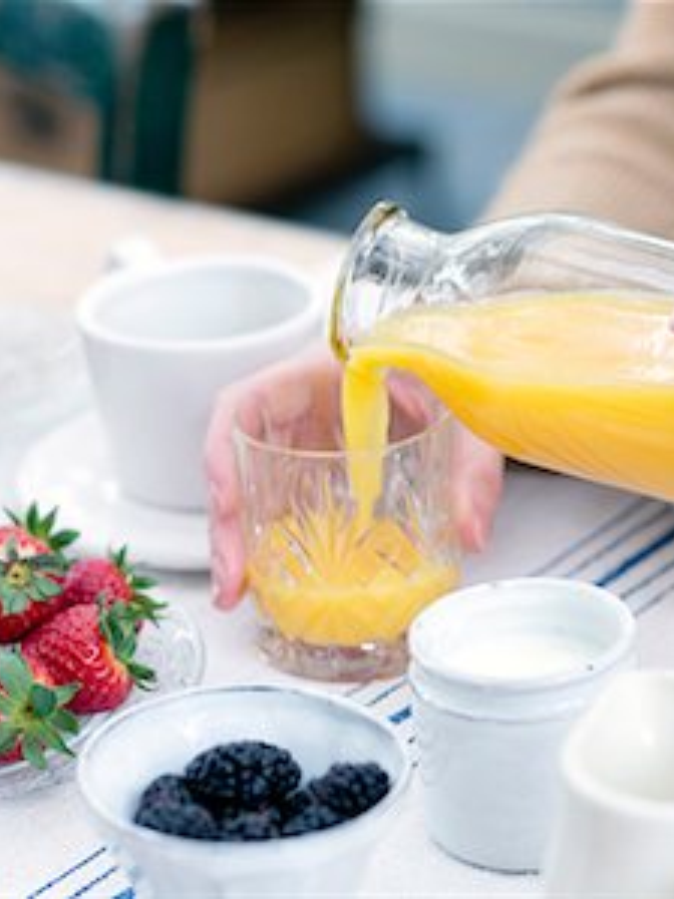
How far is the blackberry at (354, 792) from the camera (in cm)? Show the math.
Opposite edges: (306, 788), (391, 788)
Physical span ≈ 2.3 cm
Span in pixels = 391 - 306 = 85 px
Focal length ≈ 2690 px
Distance = focal length * physical span / span in pixels = 2690 * 2.3 / 85 = 72.8 cm
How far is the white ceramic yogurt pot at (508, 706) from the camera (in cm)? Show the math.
Opposite edges: (521, 576), (521, 873)
Physical span ≈ 8.7 cm
Span in pixels = 873 - 576 = 297 px
Distance = focal length * physical span / span in pixels = 2690 * 8.7 / 297 = 78.8 cm
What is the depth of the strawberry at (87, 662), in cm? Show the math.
Opposite edges: (56, 613), (126, 701)
Physical span ≈ 3.5 cm
Span in pixels = sqrt((126 - 56)^2 + (701 - 613)^2) = 112 px
Distance = focal length * physical span / span in pixels = 2690 * 3.5 / 112 = 84.1 cm
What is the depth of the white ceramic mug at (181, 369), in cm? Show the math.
Opposite edges: (200, 258), (200, 512)
Physical span ≈ 9.5 cm
Span in pixels = 512 - 258 = 254 px
Distance = focal length * physical span / span in pixels = 2690 * 9.5 / 254 = 100.6 cm
